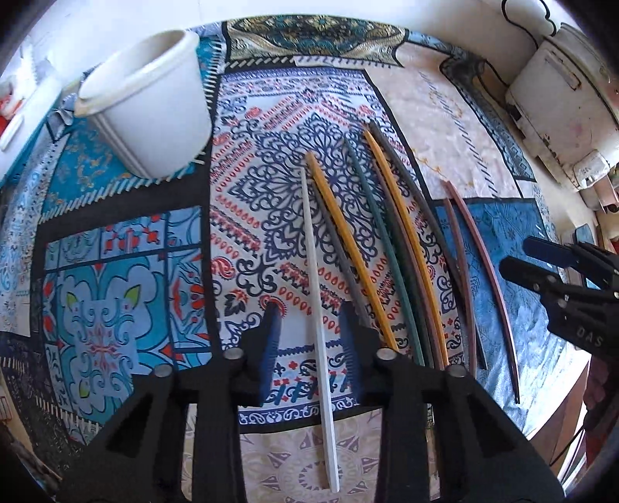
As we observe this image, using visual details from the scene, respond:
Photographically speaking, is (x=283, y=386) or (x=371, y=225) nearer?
(x=283, y=386)

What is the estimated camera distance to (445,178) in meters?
0.19

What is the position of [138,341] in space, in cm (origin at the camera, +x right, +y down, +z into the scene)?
(-11.4, 6.2, 11.9)

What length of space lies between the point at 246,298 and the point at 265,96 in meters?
0.18

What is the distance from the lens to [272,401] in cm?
12.0

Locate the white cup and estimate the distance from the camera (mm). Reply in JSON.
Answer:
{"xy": [154, 104], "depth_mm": 96}

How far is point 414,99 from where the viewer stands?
0.727 feet

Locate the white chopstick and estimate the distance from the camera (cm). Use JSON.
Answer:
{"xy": [315, 286], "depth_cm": 14.3}

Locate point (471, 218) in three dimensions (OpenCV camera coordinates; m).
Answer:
(0.141, -0.026, 0.171)

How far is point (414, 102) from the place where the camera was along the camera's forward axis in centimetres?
21.9

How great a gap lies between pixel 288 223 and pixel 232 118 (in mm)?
114

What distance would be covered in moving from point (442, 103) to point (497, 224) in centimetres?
17.3

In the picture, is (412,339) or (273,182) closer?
(412,339)

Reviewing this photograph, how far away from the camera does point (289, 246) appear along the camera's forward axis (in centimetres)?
15.1

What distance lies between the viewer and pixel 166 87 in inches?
3.64

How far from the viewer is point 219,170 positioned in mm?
161

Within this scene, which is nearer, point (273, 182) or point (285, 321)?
point (285, 321)

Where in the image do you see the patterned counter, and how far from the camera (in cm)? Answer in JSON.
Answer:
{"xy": [128, 271], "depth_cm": 13.2}

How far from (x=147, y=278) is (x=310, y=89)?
224 mm

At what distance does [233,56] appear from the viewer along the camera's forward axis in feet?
0.71
